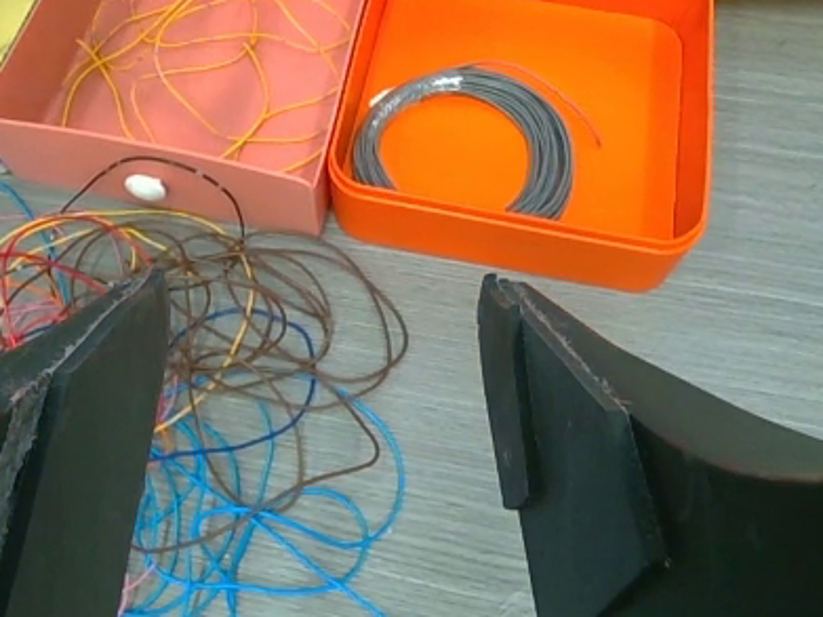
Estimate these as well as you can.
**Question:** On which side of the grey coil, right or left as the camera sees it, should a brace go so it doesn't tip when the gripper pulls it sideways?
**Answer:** left

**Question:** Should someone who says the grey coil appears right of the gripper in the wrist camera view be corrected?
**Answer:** no

